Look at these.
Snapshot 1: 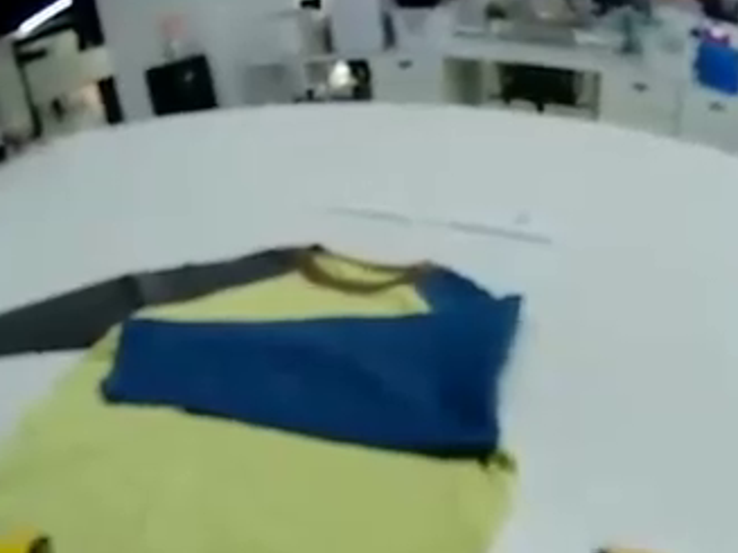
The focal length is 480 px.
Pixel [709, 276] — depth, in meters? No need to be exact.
0.42

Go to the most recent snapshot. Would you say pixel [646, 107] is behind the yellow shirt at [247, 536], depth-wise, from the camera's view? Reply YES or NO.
YES

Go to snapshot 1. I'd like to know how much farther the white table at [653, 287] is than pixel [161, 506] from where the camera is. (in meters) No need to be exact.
0.16

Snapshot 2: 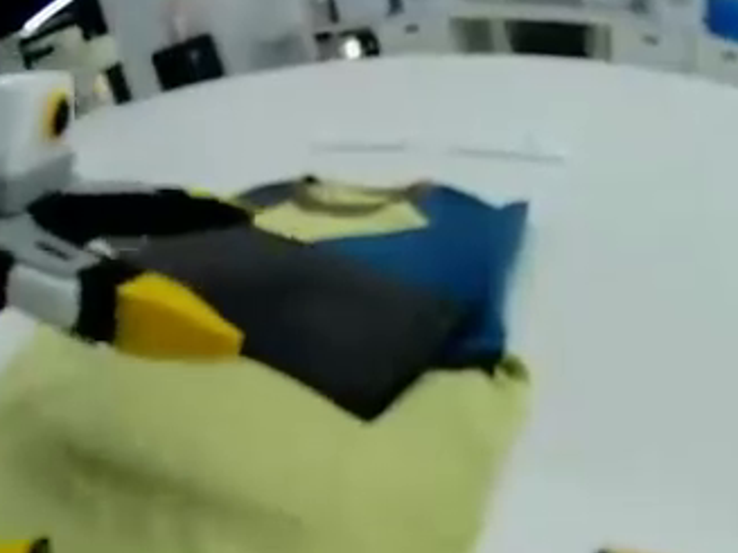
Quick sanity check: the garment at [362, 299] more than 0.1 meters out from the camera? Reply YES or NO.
YES

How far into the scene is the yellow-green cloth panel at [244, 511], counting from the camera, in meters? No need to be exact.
0.18

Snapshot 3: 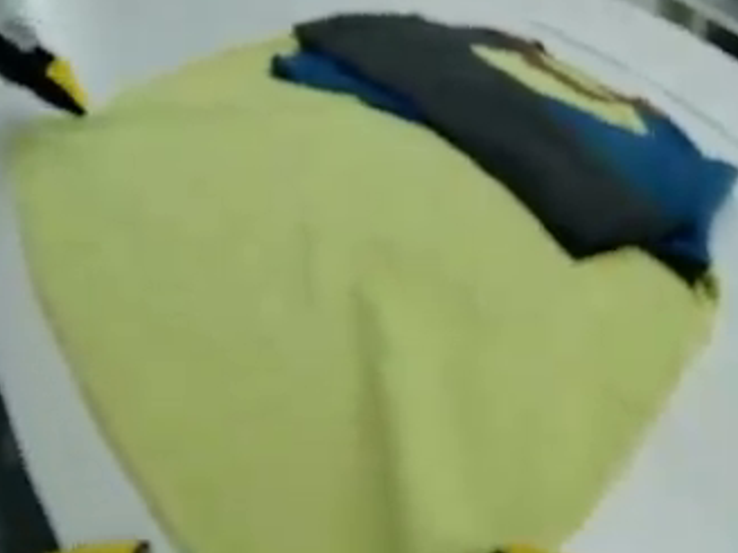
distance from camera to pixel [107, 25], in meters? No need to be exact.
0.44

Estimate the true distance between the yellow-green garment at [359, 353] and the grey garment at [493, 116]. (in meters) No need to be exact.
0.19

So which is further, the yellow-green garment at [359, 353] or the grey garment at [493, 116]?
grey garment

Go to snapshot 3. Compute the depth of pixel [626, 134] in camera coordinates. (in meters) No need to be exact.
0.29

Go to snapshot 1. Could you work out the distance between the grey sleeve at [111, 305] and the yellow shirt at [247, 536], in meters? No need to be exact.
0.32

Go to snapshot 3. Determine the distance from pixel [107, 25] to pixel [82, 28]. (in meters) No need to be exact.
0.04

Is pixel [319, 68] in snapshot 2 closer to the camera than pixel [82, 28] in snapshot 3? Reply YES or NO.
NO

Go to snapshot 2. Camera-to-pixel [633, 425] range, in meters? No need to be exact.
0.19

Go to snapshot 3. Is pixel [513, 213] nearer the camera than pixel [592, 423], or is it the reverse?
pixel [592, 423]

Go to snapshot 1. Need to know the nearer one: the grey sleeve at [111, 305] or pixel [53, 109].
grey sleeve at [111, 305]

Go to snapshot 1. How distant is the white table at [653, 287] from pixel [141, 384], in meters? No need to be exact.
0.47

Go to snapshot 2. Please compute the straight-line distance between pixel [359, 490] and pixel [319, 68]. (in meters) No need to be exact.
1.09

